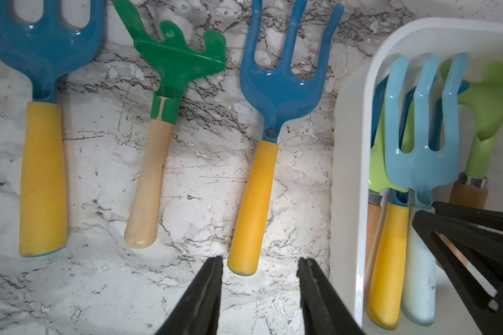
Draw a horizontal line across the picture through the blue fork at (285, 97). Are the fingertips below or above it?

below

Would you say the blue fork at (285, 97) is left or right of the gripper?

right

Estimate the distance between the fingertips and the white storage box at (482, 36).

about 19.6 cm

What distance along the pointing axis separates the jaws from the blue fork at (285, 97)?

about 11.6 cm

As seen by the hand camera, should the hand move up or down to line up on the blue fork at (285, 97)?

up

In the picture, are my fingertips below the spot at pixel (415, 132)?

yes

